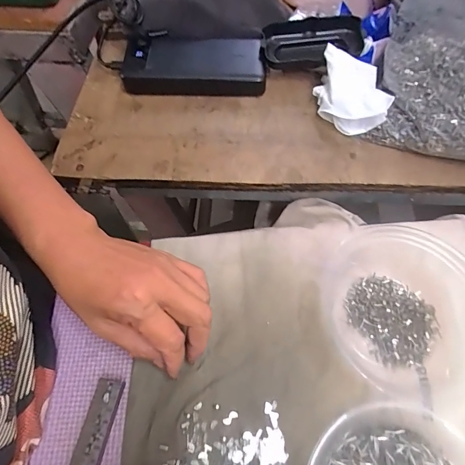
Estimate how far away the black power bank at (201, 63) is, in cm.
39.1
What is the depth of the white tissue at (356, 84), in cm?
36.4
